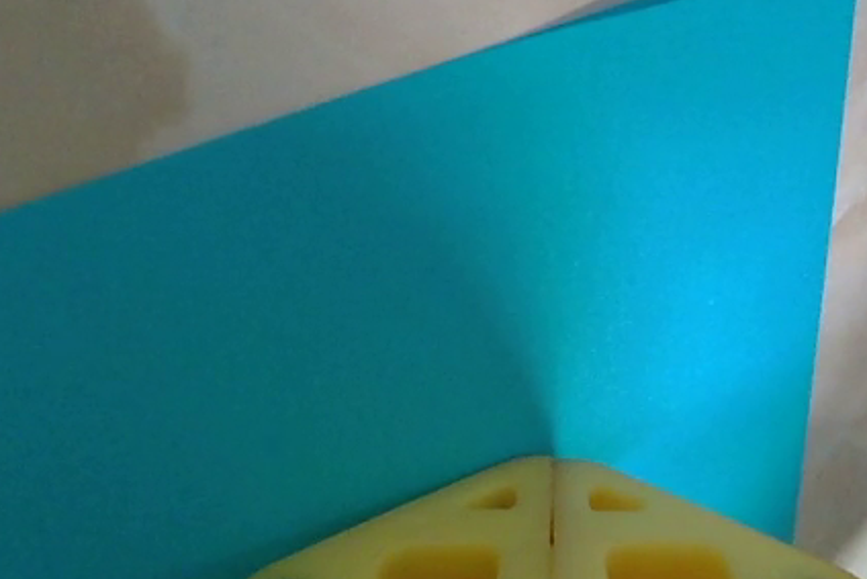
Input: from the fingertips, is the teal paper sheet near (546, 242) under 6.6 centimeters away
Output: Yes.
